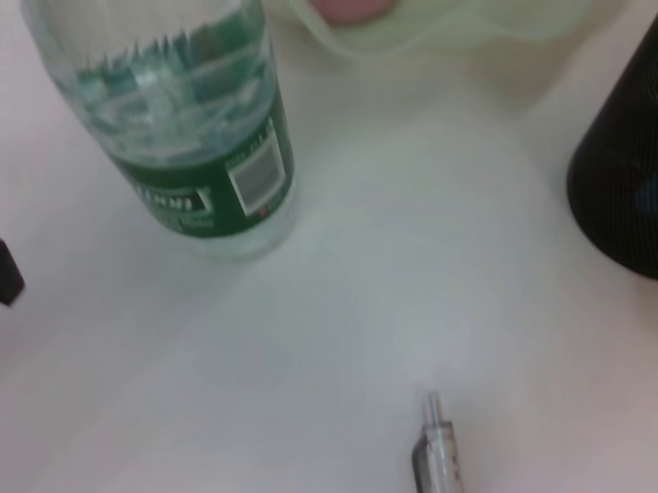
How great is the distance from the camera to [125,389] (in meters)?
0.231

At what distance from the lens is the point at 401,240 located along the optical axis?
0.252 m

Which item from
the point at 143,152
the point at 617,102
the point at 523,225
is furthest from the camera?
the point at 523,225

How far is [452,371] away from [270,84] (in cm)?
12.2

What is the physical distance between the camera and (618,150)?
0.213m

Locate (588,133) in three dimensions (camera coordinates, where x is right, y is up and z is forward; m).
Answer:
(0.097, 0.044, 0.240)

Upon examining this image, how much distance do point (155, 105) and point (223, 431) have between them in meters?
0.123

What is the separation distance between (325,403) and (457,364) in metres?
0.051

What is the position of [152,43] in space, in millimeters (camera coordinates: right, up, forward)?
(-42, 47, 143)

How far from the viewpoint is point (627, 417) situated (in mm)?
223

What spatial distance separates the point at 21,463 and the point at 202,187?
12.3cm

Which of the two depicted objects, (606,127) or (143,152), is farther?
(606,127)

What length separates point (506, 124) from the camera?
272mm

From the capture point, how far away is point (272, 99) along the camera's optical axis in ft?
0.608

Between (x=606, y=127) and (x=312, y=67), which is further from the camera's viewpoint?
(x=312, y=67)

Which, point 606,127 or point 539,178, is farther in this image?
point 539,178

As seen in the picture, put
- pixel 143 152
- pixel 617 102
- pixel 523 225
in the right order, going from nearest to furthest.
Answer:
pixel 143 152, pixel 617 102, pixel 523 225

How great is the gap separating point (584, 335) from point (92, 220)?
0.657ft

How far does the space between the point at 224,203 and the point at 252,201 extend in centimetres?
1.2

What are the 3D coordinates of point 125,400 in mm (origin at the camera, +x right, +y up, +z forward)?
(-77, -56, 230)

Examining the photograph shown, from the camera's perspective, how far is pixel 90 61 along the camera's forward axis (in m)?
0.143

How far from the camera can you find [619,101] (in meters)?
0.208

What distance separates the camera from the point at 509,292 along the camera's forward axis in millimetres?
242
